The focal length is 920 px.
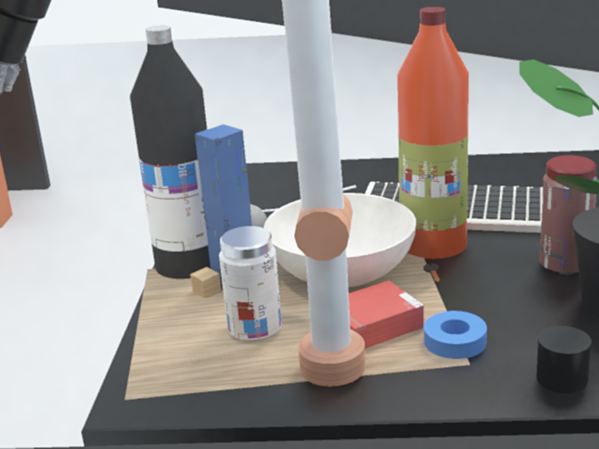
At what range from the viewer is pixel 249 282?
0.987m

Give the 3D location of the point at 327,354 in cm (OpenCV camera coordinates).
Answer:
(2.8, 13.1, 92.8)

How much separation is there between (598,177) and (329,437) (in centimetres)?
71.2

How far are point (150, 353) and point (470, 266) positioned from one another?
0.413m

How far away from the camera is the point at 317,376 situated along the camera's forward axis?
92.9 cm

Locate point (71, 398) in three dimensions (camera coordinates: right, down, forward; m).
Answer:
(-0.542, 0.415, 2.205)

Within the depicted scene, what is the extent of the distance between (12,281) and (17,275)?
0.034 m

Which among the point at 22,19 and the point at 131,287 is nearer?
the point at 22,19

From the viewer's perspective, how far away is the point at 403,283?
1122 mm

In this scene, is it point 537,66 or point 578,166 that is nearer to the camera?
point 537,66

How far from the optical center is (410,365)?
96.0 centimetres

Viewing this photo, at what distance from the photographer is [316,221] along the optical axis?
86.0cm

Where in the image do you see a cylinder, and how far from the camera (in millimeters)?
[563,359], 882 millimeters

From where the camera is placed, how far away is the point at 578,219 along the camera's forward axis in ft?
3.363

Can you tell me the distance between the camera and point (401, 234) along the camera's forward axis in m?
1.165

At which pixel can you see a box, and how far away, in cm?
[383, 313], 100.3 cm

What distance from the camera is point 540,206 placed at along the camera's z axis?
127.0 cm

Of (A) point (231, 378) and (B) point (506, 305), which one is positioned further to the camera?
(B) point (506, 305)

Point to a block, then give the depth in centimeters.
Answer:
(206,282), 111.6 centimeters

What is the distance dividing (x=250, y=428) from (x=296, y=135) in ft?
0.940
